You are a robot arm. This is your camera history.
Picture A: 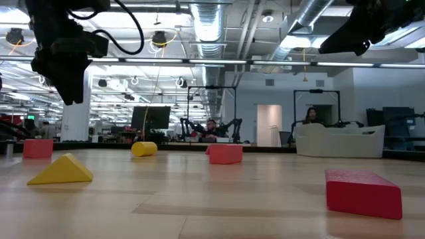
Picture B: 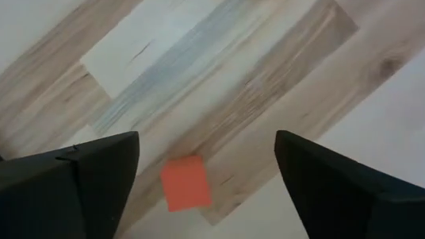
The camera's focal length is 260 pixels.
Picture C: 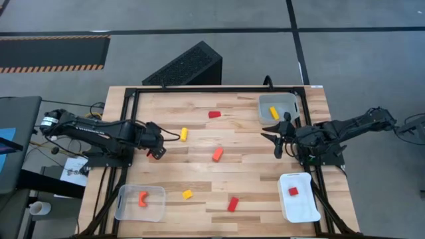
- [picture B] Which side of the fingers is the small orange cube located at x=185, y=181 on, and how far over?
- Left 0.9 cm
